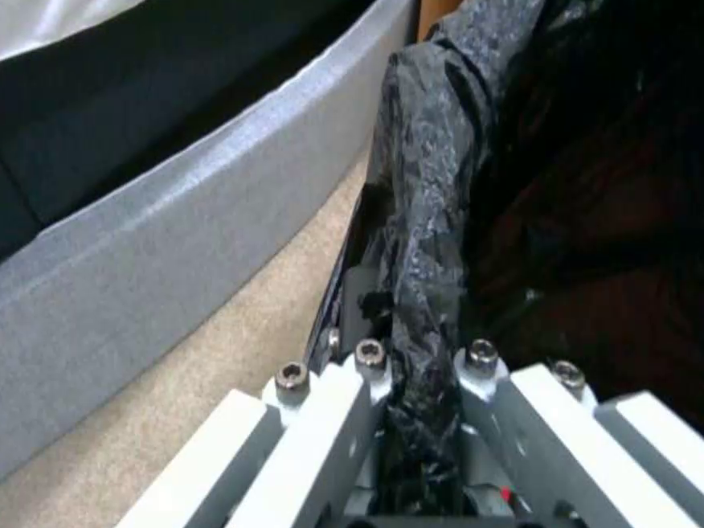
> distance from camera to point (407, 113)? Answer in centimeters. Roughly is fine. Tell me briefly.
Estimated at 13 cm.
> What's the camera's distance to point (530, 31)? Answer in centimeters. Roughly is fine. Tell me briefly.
Its depth is about 14 cm.
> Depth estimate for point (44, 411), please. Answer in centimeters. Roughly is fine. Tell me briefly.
Depth: 44 cm.
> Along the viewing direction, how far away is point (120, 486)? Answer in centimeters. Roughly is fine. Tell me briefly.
Roughly 45 cm.
